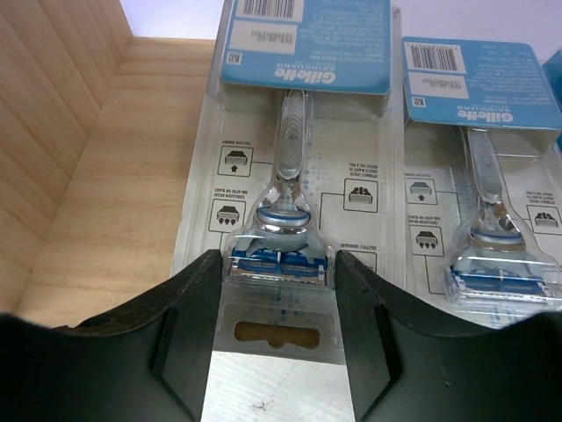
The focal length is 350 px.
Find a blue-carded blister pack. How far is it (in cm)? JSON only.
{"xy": [303, 44], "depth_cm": 16.6}
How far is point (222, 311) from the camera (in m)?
0.15
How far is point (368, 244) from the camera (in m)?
0.17
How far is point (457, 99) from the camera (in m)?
0.18
